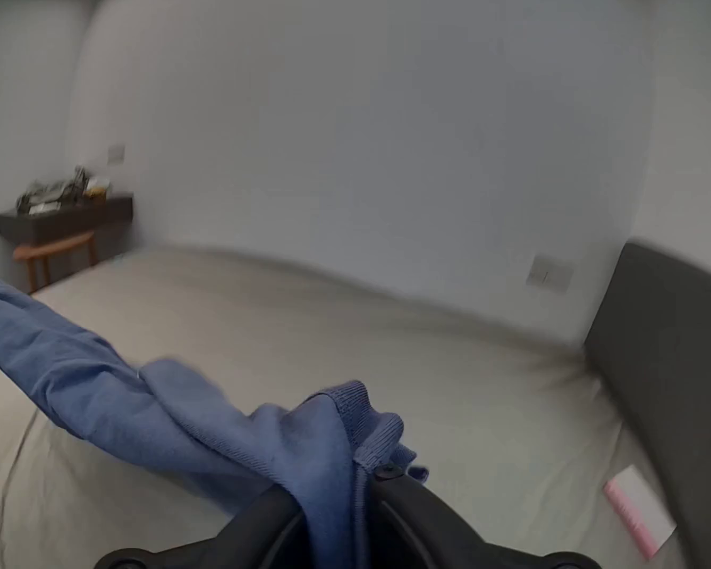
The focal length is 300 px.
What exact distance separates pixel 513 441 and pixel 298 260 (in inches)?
39.39

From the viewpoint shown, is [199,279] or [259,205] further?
[259,205]

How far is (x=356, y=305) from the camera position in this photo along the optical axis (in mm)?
998

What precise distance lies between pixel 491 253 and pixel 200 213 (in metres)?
1.253

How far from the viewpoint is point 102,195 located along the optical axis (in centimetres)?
117.5

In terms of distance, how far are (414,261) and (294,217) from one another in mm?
498

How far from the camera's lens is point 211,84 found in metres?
1.067

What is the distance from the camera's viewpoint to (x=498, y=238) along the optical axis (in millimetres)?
1008

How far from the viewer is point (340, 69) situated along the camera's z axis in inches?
37.61

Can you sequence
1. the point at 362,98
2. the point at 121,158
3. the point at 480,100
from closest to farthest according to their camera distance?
the point at 480,100
the point at 362,98
the point at 121,158

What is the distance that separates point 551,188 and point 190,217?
1520 millimetres

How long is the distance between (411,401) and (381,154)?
32.75 inches

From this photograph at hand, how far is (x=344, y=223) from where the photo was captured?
1.132m

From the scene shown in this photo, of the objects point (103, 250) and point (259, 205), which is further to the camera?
point (103, 250)

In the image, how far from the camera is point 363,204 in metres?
1.094

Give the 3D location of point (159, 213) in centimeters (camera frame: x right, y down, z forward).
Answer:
(-100.0, -39.7, 132.6)

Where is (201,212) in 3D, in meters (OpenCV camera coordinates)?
(-0.708, -0.352, 1.267)

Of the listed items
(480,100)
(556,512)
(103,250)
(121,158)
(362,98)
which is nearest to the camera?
(556,512)

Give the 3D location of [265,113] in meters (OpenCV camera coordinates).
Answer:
(-0.350, -0.694, 1.065)

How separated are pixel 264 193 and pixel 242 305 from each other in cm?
52.8

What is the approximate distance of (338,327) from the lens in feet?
2.761

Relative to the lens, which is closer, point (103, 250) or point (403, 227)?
point (403, 227)

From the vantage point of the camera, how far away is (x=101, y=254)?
151.3 cm
